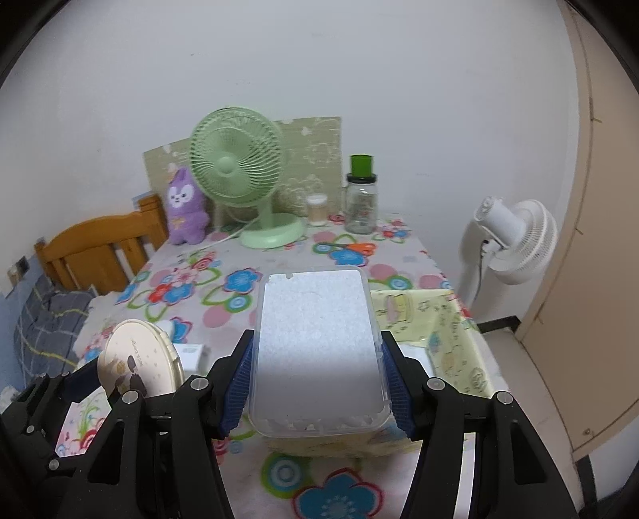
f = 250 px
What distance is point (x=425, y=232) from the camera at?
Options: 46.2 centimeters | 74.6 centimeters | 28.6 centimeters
74.6 centimeters
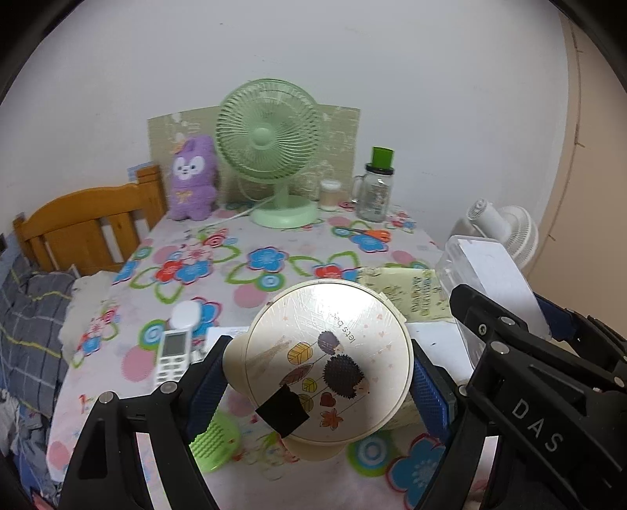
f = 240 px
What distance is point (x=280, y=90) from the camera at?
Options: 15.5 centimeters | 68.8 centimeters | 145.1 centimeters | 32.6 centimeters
32.6 centimeters
